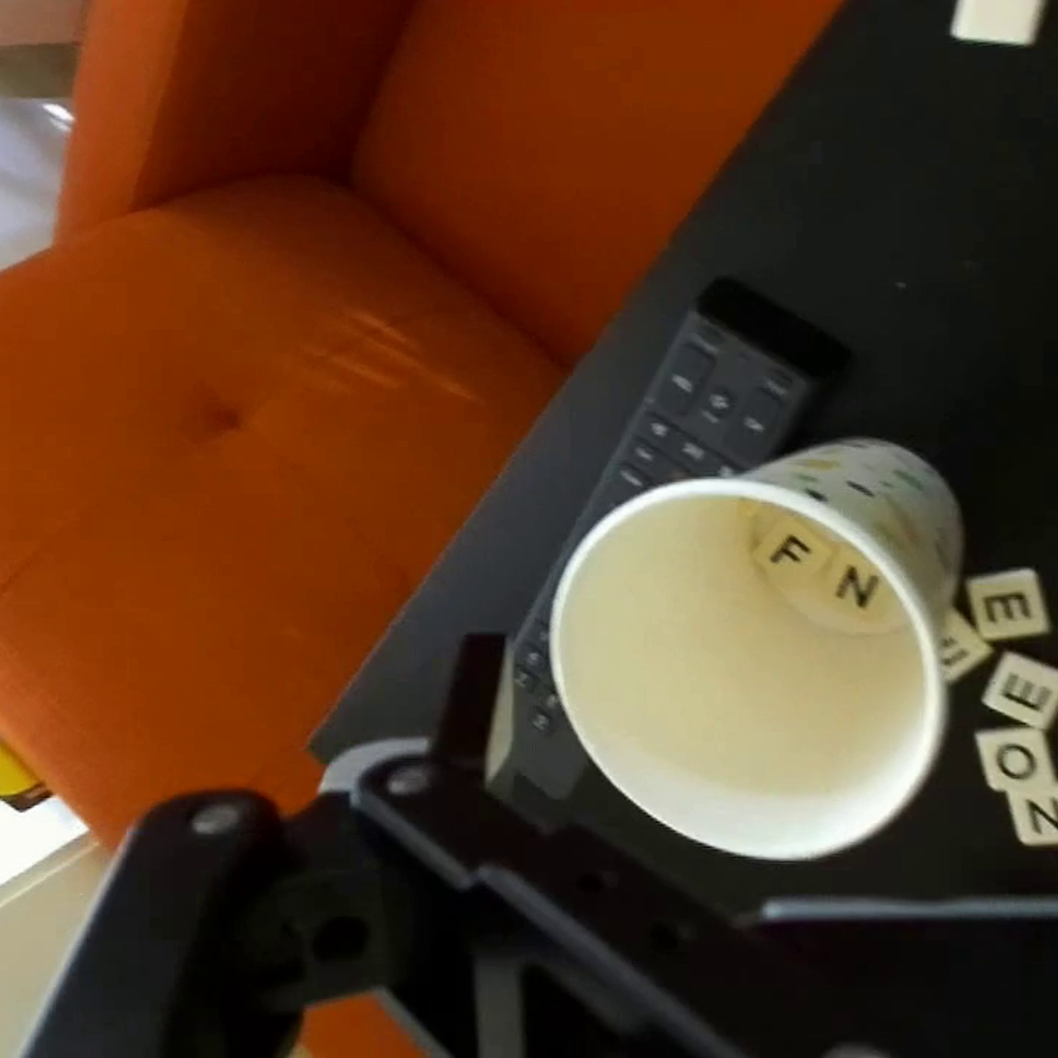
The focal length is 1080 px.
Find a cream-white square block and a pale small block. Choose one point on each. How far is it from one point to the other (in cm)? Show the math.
Cream-white square block: at (1044, 805), depth ≈ 32.7 cm
Pale small block: at (1004, 592), depth ≈ 31.4 cm
Gap across the image ≈ 6.7 cm
Depth gap = 32.7 - 31.4 = 1.3 cm
Distance = sqrt(gap across the image^2 + depth gap^2) = sqrt(6.7^2 + 1.3^2) = 6.8 cm
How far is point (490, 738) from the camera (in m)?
0.129
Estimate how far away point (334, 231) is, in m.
0.846
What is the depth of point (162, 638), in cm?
63.6
